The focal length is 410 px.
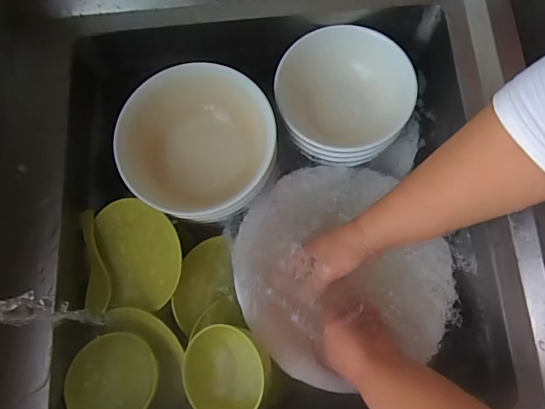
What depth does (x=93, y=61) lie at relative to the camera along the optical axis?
1.973 ft

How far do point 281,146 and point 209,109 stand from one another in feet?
0.362

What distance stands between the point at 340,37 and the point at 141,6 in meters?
0.276

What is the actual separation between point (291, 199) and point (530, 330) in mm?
312

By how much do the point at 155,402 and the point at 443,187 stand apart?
0.407m

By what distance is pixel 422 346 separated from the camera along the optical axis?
49.4cm

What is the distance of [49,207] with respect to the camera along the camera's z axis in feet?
1.657

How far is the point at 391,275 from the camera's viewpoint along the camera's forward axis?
52.5 cm

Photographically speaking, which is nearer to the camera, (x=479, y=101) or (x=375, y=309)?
(x=375, y=309)

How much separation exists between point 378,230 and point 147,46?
1.393ft

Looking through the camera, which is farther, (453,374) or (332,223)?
(332,223)

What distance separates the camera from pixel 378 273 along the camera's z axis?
0.525 m

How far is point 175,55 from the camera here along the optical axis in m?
0.638

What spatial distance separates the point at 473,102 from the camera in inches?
22.63

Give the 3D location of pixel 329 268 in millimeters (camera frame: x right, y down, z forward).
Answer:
(67, 75, 488)

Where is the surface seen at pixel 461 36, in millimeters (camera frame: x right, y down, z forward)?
(249, -221, 544)

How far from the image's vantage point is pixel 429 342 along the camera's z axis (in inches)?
19.47

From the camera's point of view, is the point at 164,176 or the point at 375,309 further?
the point at 164,176

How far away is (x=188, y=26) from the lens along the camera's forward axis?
1.846ft

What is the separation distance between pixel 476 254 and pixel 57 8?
63.3 cm

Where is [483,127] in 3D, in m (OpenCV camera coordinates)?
(0.181, -0.066, 0.354)
